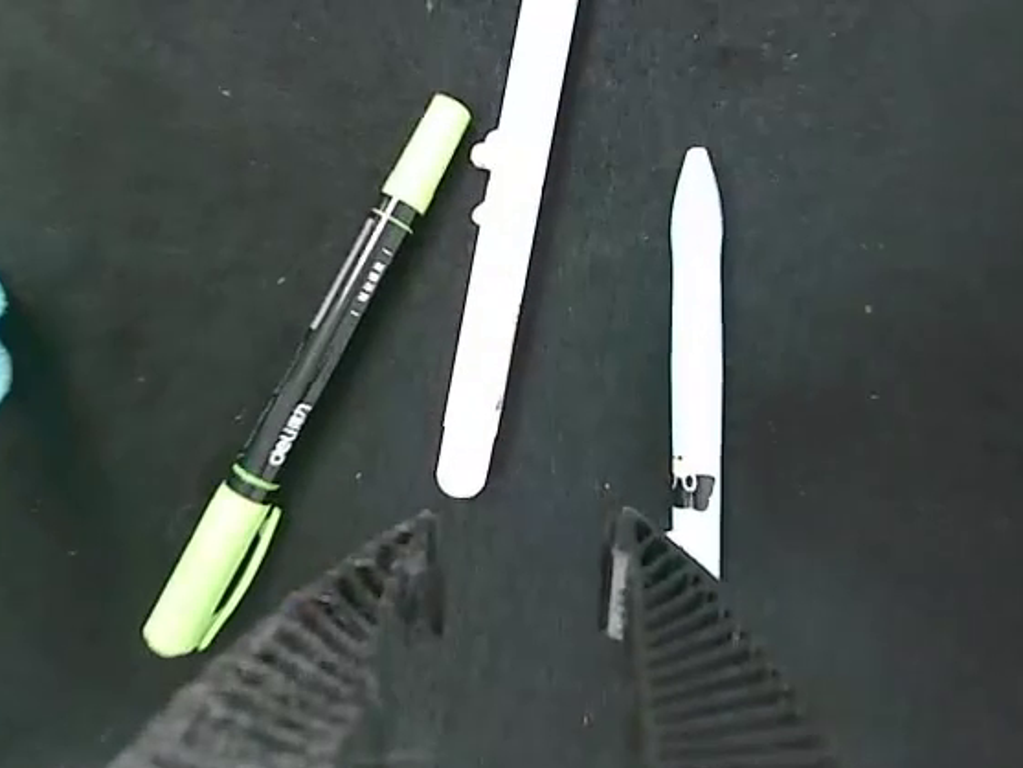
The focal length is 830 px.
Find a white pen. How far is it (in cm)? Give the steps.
Position in the image: (696, 350)
Edge pixels: (671, 361), (722, 362)
Size in the image = sqrt((722 - 671)^2 + (362 - 361)^2) = 51 px
True size ≈ 1.2 cm
Distance from the camera = focal length * true size / size in the image = 830 * 1.2 / 51 = 19.5 cm
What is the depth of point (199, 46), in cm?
19.6
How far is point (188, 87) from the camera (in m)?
0.195
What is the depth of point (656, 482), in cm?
20.2
